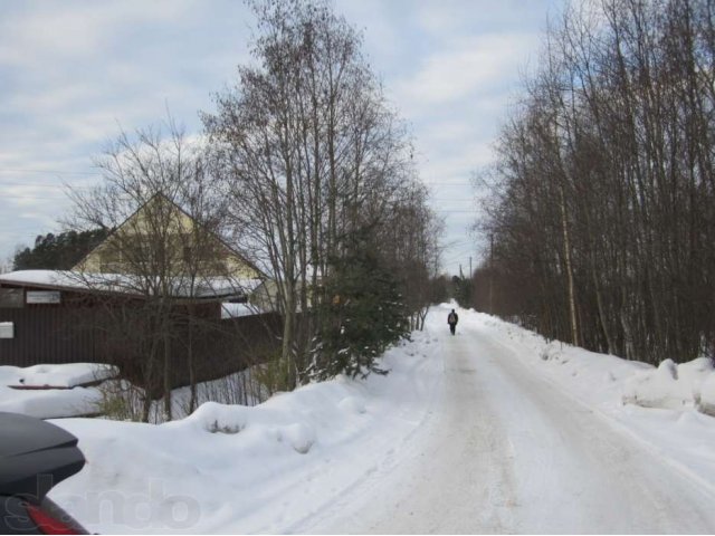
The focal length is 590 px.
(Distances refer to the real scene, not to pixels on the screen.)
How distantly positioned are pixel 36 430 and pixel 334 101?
14299 mm

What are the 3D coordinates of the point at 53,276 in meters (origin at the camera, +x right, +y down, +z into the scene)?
(-10.69, 0.29, 20.62)

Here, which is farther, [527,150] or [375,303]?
[527,150]

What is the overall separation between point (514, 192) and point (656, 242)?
425 inches

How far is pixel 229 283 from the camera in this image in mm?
19031

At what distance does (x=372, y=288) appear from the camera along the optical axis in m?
12.6

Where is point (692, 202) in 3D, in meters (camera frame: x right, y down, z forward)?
(6.69, -1.31, 11.75)

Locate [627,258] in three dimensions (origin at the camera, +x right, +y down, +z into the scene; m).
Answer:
(6.87, -0.24, 14.97)

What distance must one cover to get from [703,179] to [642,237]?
2.29 m

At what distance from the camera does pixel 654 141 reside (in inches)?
499

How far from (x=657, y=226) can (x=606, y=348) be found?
28.9 feet

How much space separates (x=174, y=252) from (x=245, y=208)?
3.31 meters

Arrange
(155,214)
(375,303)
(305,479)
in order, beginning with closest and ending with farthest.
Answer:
(305,479), (375,303), (155,214)

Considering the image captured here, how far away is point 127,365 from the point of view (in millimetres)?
19719

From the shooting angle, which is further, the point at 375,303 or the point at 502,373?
the point at 502,373

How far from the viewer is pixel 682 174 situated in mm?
12242

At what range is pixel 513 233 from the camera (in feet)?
82.1

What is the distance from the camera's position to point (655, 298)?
43.7ft

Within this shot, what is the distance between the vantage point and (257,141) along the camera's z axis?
606 inches

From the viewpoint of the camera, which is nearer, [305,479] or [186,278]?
[305,479]

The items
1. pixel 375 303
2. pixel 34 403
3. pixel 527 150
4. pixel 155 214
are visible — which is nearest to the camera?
pixel 375 303

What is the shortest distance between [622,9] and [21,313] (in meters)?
21.0

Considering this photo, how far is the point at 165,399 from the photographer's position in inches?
659
